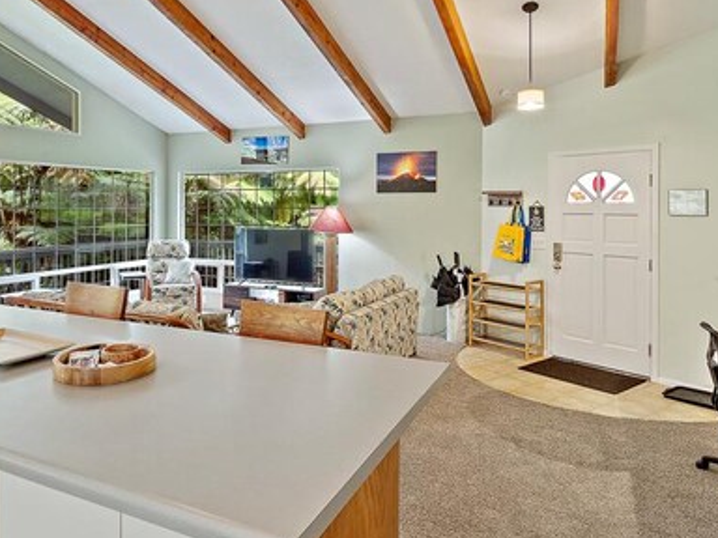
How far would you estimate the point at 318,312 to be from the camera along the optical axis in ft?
7.56

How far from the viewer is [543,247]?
596cm

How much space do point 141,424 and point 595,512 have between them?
8.31 ft

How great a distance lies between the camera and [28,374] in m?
1.67

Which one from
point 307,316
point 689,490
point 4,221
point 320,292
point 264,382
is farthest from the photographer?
point 320,292

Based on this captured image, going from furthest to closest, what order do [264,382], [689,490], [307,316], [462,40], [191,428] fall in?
[462,40]
[689,490]
[307,316]
[264,382]
[191,428]

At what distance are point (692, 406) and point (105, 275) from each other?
669 centimetres

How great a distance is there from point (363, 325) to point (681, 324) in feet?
9.43

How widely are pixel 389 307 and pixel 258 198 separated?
3711 millimetres

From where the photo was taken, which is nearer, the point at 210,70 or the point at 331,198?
the point at 210,70

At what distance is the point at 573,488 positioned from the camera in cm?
326

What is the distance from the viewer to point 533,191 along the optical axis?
600 centimetres

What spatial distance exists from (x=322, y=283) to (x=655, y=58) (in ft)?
14.3

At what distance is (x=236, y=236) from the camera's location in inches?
301

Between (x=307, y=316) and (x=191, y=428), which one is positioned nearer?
(x=191, y=428)

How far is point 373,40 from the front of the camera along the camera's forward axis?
16.8 ft

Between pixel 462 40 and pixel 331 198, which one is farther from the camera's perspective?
pixel 331 198

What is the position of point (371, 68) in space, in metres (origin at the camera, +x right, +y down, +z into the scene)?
(0.12, -2.10, 5.69)

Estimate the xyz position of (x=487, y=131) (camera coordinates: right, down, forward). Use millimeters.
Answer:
(1435, -1577, 6360)

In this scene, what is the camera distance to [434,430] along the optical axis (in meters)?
3.99

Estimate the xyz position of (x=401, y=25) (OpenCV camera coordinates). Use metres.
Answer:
(0.36, -2.15, 4.79)

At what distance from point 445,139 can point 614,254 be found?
7.70 ft

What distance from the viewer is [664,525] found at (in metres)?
2.92
